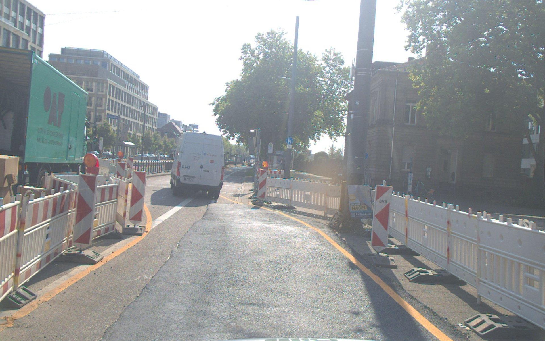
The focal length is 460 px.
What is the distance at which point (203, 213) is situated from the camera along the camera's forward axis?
14491 millimetres

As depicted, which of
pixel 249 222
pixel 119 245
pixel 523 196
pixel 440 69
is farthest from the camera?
pixel 440 69

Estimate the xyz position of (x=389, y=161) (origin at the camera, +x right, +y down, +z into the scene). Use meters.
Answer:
(9.84, -0.55, 40.08)

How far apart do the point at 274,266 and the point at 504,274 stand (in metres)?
3.18

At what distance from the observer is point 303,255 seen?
773 centimetres

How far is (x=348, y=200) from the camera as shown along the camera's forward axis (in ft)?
38.9

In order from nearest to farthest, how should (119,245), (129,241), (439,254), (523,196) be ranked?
1. (439,254)
2. (119,245)
3. (129,241)
4. (523,196)

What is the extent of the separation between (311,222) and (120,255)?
620 centimetres

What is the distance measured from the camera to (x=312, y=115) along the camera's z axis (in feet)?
185

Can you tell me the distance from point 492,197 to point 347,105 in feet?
87.9

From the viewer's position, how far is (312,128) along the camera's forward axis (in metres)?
60.7

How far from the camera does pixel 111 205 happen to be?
8.74 m

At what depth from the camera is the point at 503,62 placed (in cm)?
3050

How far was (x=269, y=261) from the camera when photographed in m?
7.33

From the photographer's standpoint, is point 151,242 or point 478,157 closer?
point 151,242

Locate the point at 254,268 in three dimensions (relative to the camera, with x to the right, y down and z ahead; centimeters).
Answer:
(-33, 144, 686)

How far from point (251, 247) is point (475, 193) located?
120 feet

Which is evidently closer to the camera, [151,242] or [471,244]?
[471,244]

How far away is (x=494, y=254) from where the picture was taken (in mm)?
5477

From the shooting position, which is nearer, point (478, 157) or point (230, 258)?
point (230, 258)

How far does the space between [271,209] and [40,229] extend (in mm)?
10062

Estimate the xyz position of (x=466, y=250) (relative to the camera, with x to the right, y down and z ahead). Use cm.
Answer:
(269, 111, 651)

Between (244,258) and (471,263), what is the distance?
3.45m
